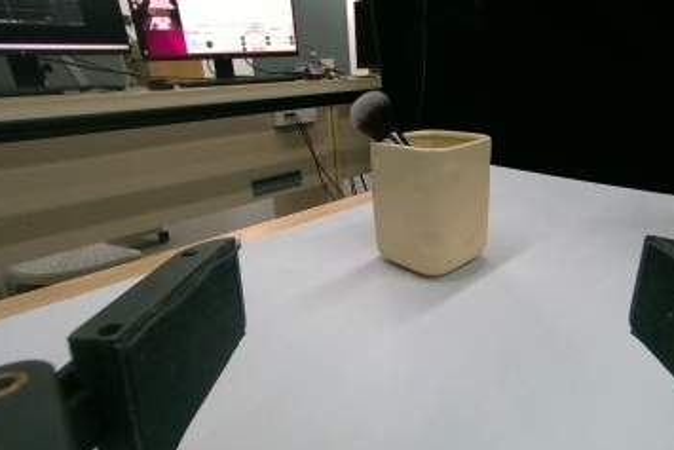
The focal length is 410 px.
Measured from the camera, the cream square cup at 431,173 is 31 cm away.
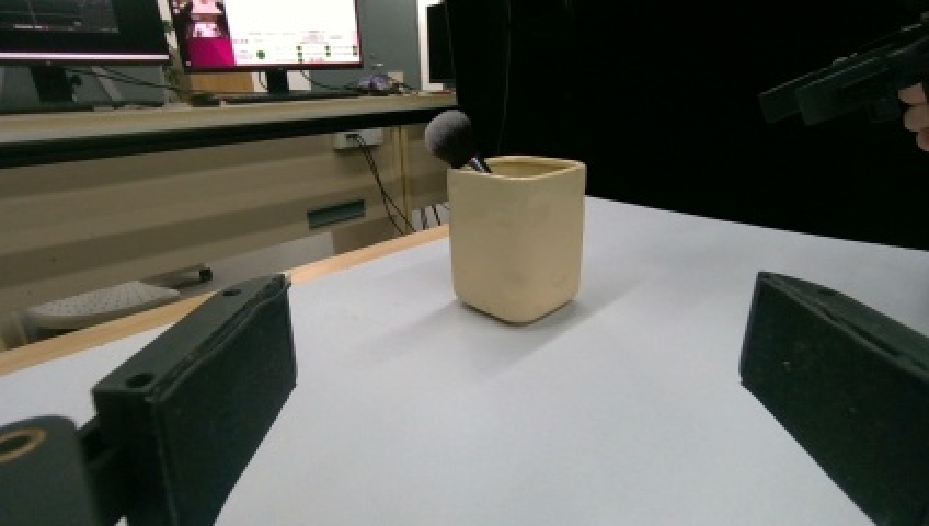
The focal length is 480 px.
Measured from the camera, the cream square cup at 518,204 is 31 cm away.
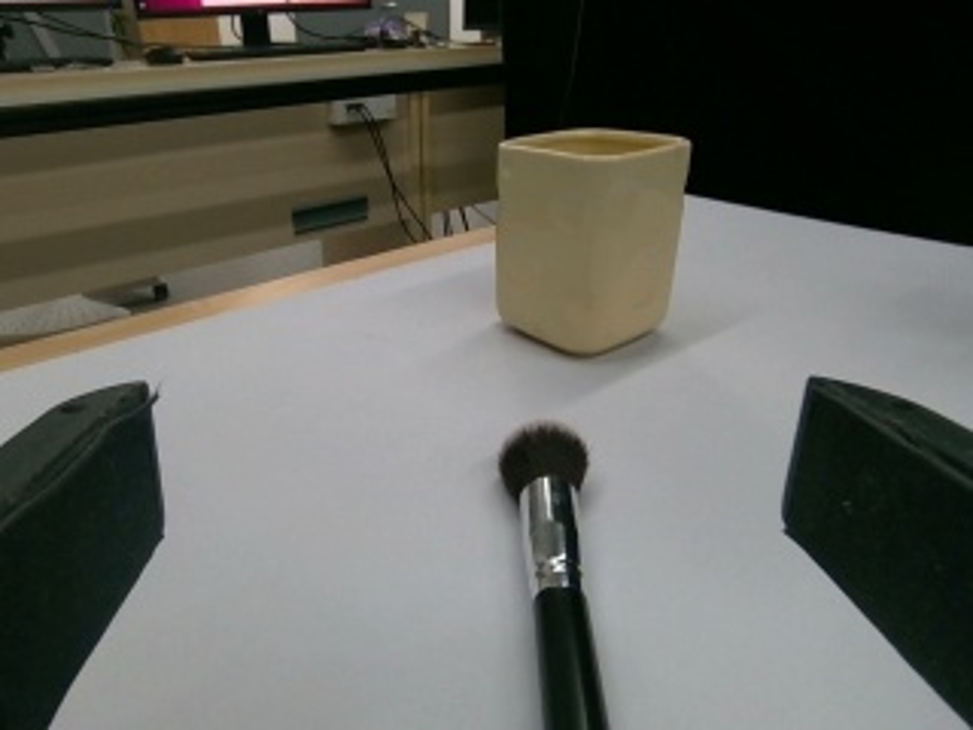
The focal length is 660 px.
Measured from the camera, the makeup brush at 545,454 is 25 cm away.
